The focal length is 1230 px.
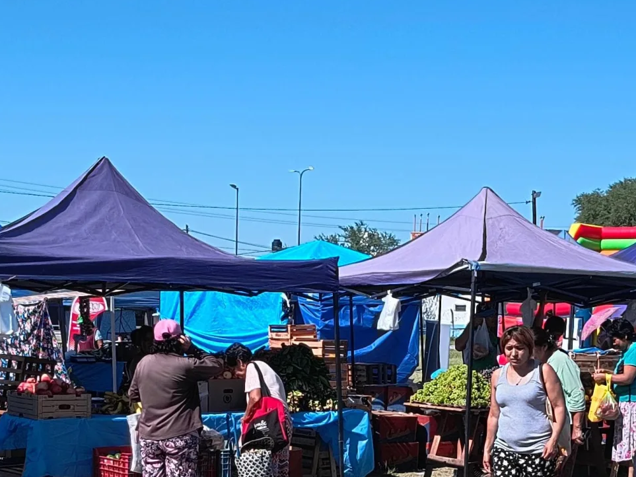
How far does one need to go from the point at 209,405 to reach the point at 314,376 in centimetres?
172

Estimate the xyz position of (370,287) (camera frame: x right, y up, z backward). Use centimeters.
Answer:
(53, -49, -1235)

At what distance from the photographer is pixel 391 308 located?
20786 mm

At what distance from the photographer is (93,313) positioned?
81.5 ft

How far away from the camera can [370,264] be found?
13354 mm

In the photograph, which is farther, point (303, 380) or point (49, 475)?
point (303, 380)

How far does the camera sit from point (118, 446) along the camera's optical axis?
370 inches

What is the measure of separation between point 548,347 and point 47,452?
3768mm

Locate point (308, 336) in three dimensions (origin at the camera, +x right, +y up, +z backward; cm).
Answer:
(-12, -142, -1792)

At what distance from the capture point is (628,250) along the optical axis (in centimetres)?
1545

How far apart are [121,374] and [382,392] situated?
3.33 metres

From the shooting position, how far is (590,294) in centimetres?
1368

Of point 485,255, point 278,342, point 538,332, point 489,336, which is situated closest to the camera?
point 538,332

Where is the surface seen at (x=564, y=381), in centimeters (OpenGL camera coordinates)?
(181, -105, -889)

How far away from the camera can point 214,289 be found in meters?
10.5

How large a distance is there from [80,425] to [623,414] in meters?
5.05

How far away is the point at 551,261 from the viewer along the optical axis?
12058 millimetres

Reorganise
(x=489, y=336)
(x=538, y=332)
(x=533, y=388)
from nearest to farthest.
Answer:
(x=533, y=388) → (x=538, y=332) → (x=489, y=336)

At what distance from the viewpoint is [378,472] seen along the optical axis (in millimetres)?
12503

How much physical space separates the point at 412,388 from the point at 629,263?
3.35 meters

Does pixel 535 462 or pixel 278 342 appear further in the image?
pixel 278 342

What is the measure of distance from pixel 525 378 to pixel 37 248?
12.7 ft

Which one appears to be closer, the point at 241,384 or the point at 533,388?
the point at 533,388
